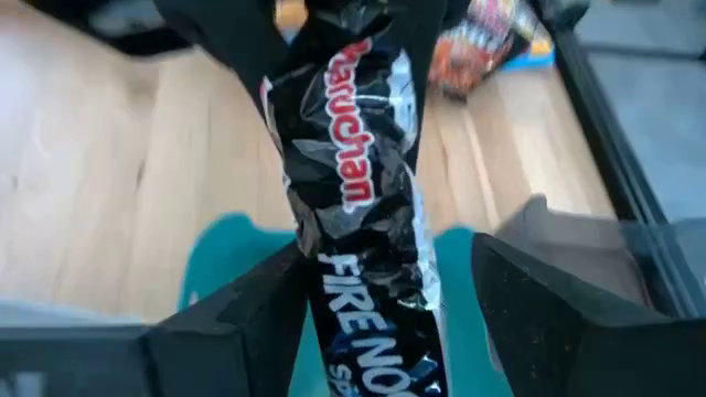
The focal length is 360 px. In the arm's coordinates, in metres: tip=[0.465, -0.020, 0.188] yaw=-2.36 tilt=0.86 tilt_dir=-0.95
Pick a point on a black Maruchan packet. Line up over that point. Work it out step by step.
Black Maruchan packet: at (359, 188)
Going straight down, the gripper lands at: (387, 259)
Offset right in the image ≈ -0.013 m
Offset up in the image ≈ 0.008 m
Image right, in the arm's axes = (cos(yaw), sin(yaw)) = (cos(-2.36), sin(-2.36)) = (-0.710, -0.704)
Image up, in the arm's axes = (-sin(yaw), cos(yaw)) = (0.704, -0.710)
Move = offset right × image right + offset up × image up = -0.013 × (-0.710, -0.704) + 0.008 × (0.704, -0.710) = (0.015, 0.003) m
Goal = tip + move = (0.465, -0.020) + (0.015, 0.003) = (0.480, -0.017) m
Distance to move = √(0.015² + 0.003²) = 0.015 m
Lined up to begin with (within 0.02 m)? 0.015 < 0.02, so yes
